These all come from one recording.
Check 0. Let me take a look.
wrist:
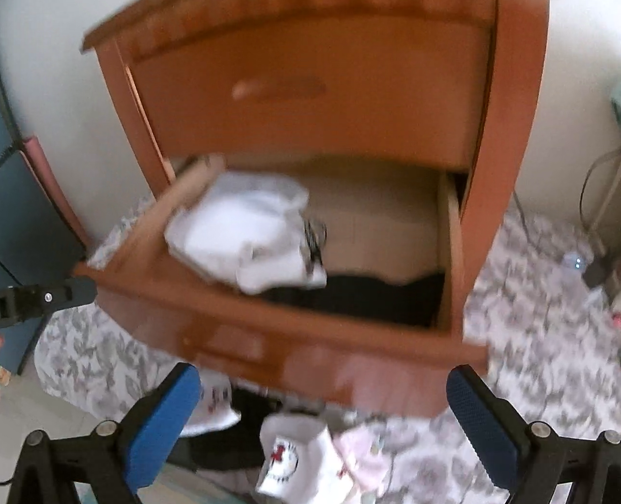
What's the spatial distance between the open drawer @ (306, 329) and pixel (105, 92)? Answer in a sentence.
As the crow flies, the open drawer @ (306, 329) to pixel (105, 92) is 104.4 cm.
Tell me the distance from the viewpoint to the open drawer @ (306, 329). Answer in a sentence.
From the viewpoint of this photo, the open drawer @ (306, 329) is 16.7 cm away.
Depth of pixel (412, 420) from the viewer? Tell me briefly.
Pixel (412, 420) lies at roughly 33.7 cm from the camera.
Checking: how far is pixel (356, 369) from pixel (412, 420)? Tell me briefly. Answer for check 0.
The distance from pixel (356, 369) to pixel (412, 420) is 24.2 cm.
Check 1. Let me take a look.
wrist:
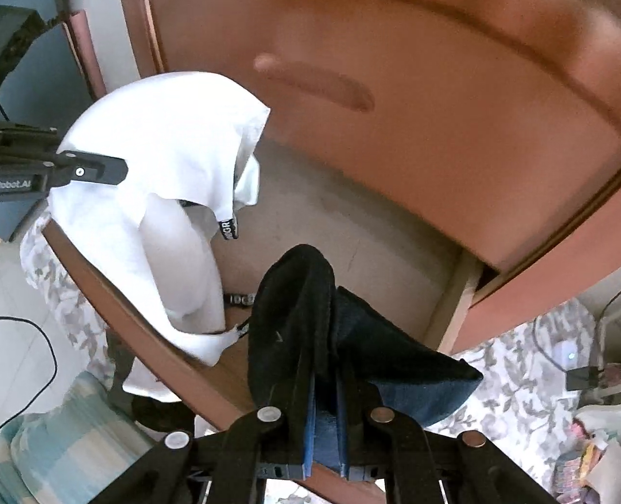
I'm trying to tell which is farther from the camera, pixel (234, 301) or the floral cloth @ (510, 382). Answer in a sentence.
Comparing pixel (234, 301) with the floral cloth @ (510, 382), the object at greater depth is the floral cloth @ (510, 382).
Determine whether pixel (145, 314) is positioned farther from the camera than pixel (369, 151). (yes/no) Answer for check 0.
No.
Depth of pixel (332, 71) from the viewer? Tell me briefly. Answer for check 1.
Along the camera's viewing axis, pixel (332, 71) is 16.3 cm out.
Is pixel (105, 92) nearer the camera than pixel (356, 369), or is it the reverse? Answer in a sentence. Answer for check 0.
Of pixel (356, 369) and pixel (105, 92), the one nearer the lens is pixel (356, 369).
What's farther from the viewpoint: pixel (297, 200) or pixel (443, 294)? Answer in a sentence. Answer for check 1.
Of pixel (297, 200) and pixel (443, 294), the more distant from the viewpoint is pixel (297, 200).
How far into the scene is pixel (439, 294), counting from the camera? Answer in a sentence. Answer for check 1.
As far as I can tell, pixel (439, 294) is 28.9 cm from the camera.
